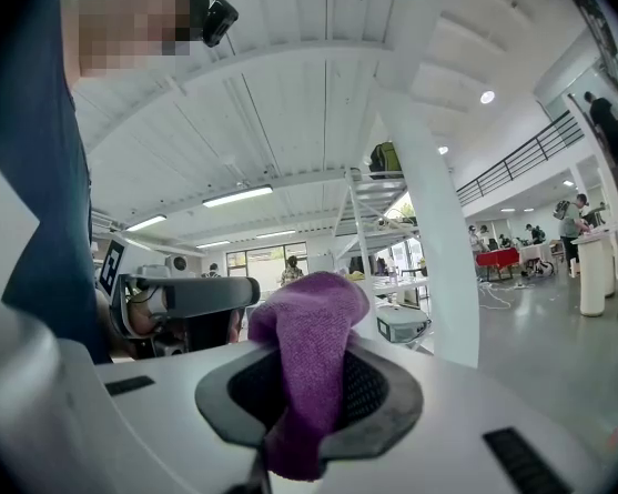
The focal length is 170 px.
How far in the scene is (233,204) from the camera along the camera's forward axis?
3.429 metres

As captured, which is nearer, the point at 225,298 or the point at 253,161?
the point at 225,298

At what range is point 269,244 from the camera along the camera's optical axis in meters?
5.193

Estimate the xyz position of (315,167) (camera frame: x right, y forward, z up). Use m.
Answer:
(0.098, 2.542, 1.279)

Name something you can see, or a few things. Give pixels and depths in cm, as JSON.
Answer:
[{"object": "cloth", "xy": [307, 355], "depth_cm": 7.2}]

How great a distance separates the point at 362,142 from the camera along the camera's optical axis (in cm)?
196.9

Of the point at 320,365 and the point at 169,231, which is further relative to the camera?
the point at 169,231

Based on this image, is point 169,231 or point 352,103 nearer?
point 352,103

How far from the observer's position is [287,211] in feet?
13.924

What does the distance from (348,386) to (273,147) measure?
7.926ft

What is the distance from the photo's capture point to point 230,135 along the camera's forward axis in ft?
5.492

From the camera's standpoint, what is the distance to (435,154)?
36.72 inches

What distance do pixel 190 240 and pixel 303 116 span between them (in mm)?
4801

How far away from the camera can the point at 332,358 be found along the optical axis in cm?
7.2

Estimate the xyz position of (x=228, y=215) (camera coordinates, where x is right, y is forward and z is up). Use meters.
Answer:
(-1.999, 3.915, 0.771)

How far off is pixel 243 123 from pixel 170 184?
1691 millimetres

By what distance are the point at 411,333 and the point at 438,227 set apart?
0.778 metres

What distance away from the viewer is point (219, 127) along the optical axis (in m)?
1.511
